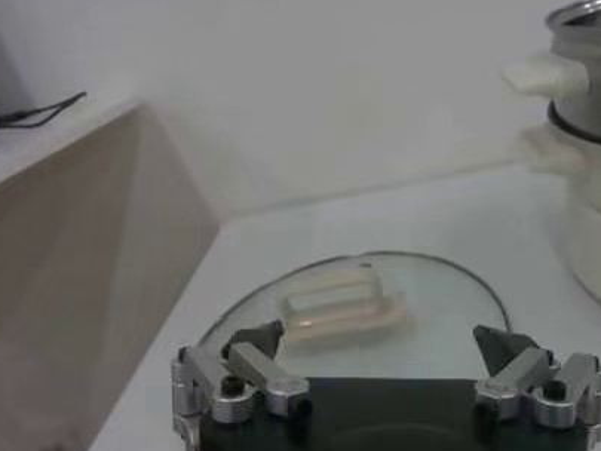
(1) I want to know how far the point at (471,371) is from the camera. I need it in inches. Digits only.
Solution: 13.9
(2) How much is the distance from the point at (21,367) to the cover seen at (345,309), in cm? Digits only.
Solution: 81.3
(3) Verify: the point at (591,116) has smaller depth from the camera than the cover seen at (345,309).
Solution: yes
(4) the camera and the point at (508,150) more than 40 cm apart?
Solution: yes
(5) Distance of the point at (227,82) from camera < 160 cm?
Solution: yes
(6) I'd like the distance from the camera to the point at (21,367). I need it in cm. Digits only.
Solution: 97.5
